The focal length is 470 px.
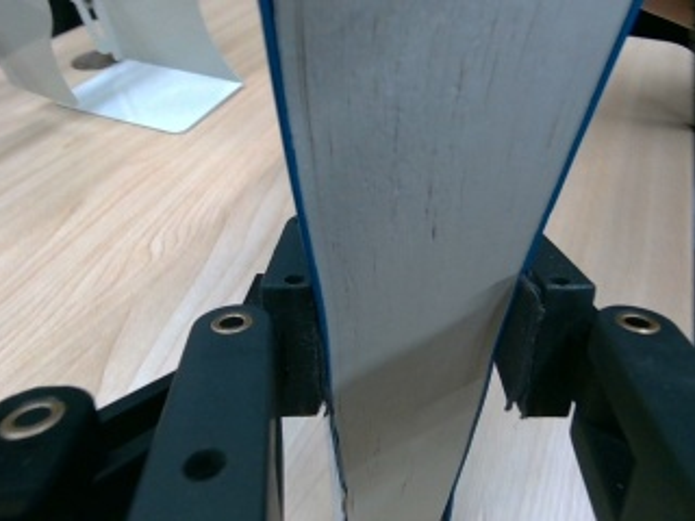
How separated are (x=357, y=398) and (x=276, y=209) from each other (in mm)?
216

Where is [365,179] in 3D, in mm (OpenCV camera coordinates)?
(3, -11, 65)

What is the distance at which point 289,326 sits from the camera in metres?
0.083

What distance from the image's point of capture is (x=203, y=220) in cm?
29.2

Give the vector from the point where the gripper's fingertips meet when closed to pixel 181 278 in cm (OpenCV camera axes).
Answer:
(-10.6, 0.8, 14.9)

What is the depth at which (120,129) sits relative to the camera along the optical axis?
0.371m

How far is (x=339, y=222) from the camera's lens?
0.227 feet

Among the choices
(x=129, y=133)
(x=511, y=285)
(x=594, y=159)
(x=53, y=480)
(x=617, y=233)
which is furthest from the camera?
(x=129, y=133)

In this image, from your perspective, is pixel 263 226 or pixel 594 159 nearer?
pixel 263 226

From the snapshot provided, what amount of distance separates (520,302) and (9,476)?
74 mm

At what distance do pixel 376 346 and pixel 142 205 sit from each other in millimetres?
262

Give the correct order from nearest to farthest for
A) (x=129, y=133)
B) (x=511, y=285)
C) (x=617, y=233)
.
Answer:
(x=511, y=285)
(x=617, y=233)
(x=129, y=133)

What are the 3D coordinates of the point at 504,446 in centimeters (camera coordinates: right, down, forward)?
(6.4, 7.5, 18.7)

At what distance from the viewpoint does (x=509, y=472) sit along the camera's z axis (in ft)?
0.590

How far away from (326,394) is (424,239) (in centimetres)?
3.8

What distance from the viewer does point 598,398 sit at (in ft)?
0.239

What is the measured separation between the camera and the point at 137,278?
0.858 ft

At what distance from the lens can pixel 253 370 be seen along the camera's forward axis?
6.5 centimetres

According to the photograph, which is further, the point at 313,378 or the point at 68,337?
the point at 68,337

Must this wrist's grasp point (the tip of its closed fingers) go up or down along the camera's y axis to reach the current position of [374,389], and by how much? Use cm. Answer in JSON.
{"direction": "down", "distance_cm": 2.3}

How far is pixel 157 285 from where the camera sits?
25.7 cm

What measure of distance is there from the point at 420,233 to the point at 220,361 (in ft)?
0.114

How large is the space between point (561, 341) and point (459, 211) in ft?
0.098

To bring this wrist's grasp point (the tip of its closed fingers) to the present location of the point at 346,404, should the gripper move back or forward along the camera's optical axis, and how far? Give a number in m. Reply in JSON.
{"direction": "back", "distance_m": 0.018}

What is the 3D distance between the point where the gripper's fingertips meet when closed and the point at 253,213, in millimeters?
200

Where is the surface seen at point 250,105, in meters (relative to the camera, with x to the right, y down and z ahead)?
(-0.078, -0.126, 0.388)

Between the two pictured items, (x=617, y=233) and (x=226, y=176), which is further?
(x=226, y=176)
